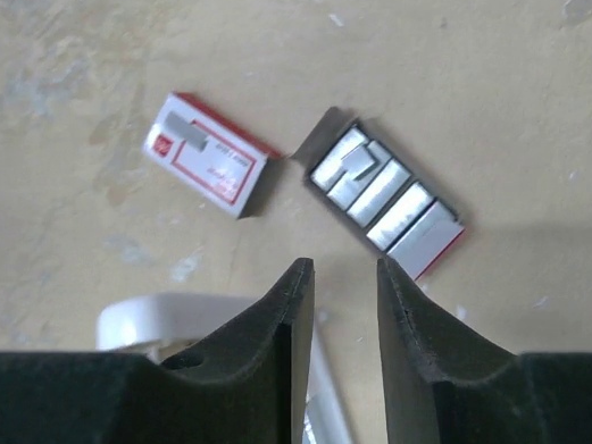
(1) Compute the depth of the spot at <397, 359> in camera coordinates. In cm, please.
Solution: 9.1 cm
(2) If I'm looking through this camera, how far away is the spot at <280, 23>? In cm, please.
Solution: 25.5 cm
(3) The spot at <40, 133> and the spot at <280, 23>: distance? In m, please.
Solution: 0.172 m
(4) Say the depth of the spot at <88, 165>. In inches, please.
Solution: 12.3 in
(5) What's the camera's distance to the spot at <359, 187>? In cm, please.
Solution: 23.9 cm
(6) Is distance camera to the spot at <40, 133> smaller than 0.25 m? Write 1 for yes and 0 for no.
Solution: 0
